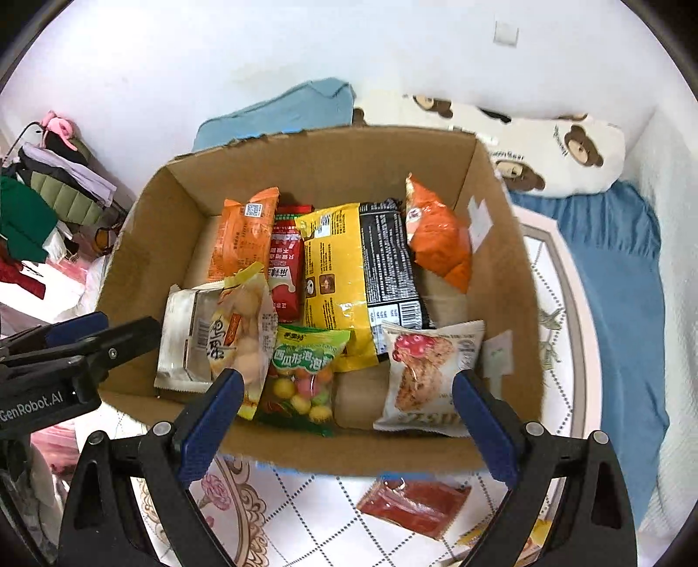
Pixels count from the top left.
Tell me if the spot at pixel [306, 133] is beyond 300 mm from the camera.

no

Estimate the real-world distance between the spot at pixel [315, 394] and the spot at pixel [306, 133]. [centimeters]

approx. 21.3 cm

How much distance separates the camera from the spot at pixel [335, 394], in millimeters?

approx. 211 mm

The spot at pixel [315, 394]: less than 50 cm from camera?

yes

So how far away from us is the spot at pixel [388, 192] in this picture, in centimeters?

approx. 25.9 cm

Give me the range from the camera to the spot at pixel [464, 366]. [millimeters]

approx. 175 mm

